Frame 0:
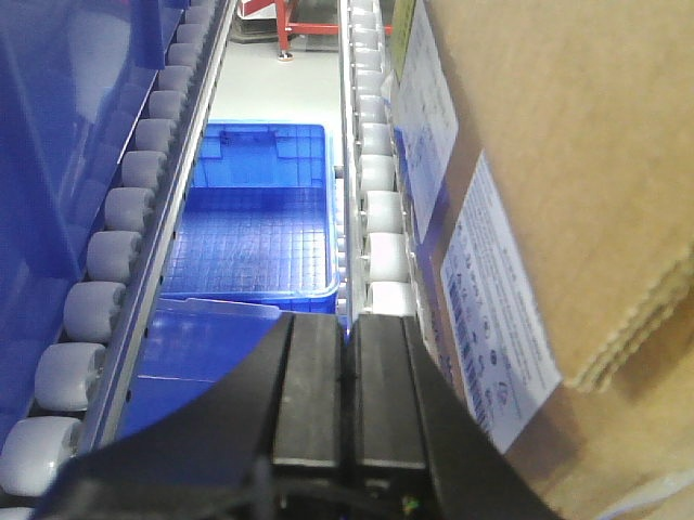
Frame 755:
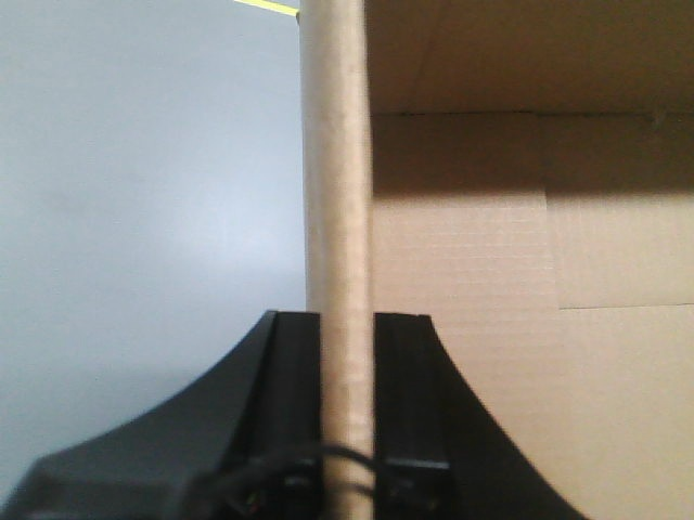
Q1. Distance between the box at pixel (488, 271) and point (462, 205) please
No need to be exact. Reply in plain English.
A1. Just about 4 cm.

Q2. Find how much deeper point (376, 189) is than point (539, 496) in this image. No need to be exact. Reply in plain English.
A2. It's 25 cm deeper.

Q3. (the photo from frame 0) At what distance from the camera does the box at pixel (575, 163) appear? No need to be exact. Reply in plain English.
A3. Roughly 11 cm from the viewpoint.

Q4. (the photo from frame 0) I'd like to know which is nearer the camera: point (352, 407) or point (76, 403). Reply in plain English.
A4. The closer one is point (352, 407).

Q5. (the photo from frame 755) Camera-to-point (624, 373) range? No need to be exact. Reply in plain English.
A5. Approximately 30 cm.

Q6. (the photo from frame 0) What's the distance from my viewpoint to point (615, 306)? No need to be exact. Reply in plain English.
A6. Depth: 9 cm.

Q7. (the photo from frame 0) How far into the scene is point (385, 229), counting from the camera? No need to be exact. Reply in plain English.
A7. Depth: 31 cm.

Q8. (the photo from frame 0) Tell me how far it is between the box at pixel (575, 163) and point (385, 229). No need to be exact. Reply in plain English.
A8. Somewhere around 20 cm.

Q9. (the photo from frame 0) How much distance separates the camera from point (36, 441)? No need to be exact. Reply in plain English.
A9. Roughly 22 cm.

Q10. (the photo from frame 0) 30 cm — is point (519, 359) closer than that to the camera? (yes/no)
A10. Yes

